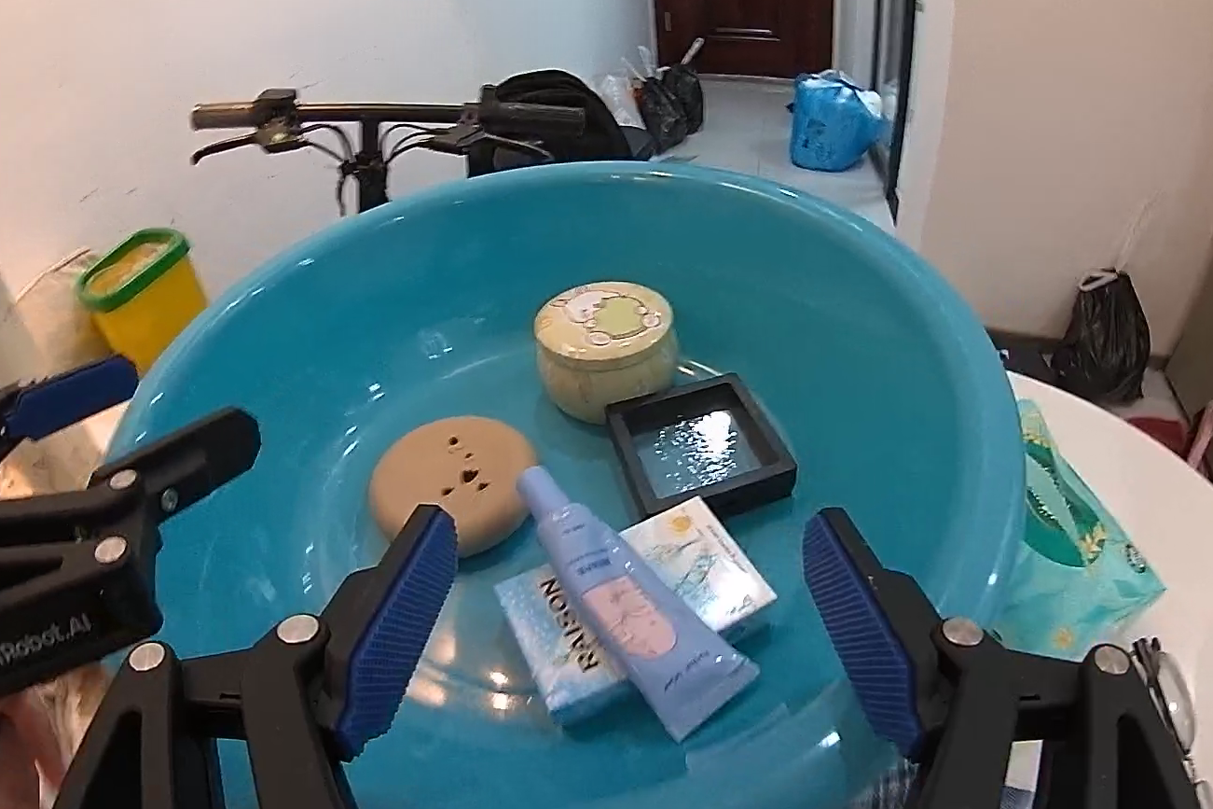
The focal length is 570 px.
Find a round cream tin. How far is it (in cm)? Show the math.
Position in the image: (607, 353)
Edges: (536, 364), (676, 340)
Span in pixels = sqrt((676 - 536)**2 + (364 - 340)**2) = 142 px
True span ~ 6.9 cm
Depth = focal length * true span / span in pixels = 570 * 6.9 / 142 = 27.7 cm
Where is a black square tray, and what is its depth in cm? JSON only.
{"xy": [699, 454], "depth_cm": 24.4}
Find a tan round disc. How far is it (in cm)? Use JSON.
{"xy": [456, 481], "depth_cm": 24.3}
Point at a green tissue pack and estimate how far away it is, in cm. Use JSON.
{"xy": [1067, 535], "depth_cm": 16.1}
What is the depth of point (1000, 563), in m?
0.109
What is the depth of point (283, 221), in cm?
93.7
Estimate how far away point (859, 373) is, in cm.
22.6
